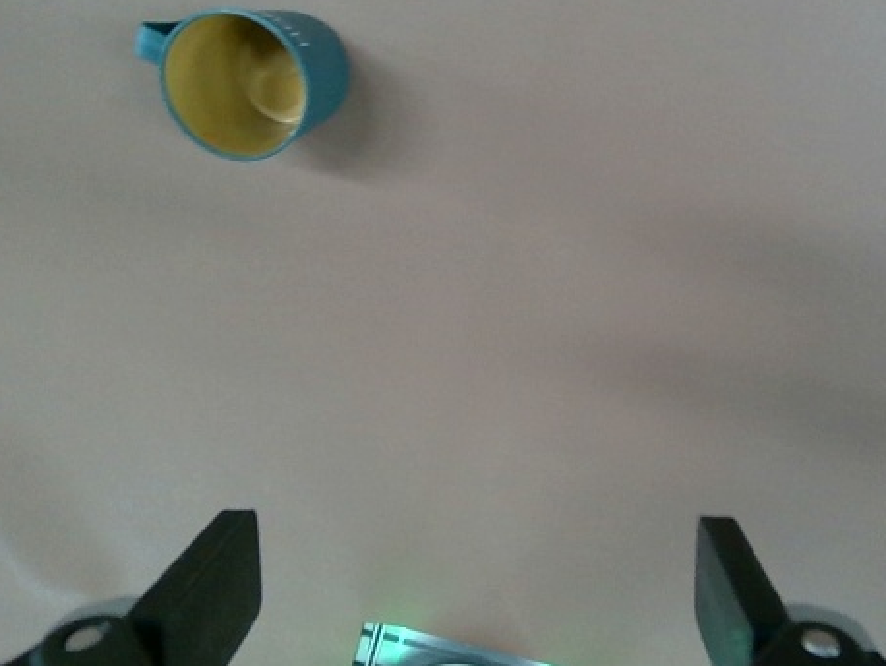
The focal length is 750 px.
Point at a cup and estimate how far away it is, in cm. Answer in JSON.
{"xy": [252, 80], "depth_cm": 49.7}
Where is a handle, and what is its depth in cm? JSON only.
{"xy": [153, 31], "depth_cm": 42.0}
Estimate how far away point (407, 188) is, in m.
0.52
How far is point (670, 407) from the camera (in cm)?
57.0
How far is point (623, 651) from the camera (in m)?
0.66
